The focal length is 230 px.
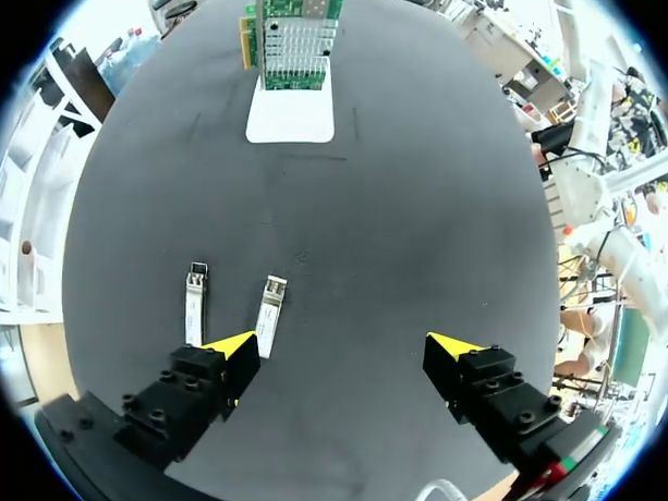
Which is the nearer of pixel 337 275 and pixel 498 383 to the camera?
pixel 498 383

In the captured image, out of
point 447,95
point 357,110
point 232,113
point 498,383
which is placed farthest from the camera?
point 447,95

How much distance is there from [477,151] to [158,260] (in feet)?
1.180

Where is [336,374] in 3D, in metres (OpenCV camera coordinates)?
(0.001, 0.095, 0.159)

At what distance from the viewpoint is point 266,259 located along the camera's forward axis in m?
0.166

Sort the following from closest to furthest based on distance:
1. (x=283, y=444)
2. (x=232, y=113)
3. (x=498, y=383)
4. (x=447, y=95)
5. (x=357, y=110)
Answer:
1. (x=498, y=383)
2. (x=283, y=444)
3. (x=232, y=113)
4. (x=357, y=110)
5. (x=447, y=95)

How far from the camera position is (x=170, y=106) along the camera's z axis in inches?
6.86

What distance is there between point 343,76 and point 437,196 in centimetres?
17.8

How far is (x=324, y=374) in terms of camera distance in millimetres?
157

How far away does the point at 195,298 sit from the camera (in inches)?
5.76

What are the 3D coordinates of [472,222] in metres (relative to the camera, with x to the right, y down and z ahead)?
(0.141, -0.029, 0.203)

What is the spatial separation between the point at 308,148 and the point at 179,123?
14.9cm

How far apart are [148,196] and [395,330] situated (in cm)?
24.9

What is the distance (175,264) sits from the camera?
0.153 metres

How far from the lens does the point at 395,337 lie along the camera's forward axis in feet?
0.560

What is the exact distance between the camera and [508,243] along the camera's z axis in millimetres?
209

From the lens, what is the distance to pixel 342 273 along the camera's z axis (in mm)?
173

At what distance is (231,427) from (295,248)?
164mm

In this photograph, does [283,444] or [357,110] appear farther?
[357,110]

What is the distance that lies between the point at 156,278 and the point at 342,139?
0.205 meters

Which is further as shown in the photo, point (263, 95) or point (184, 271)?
point (263, 95)

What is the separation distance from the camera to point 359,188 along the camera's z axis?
18.8 centimetres

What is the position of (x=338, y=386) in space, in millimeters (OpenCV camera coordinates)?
(3, 106, 157)
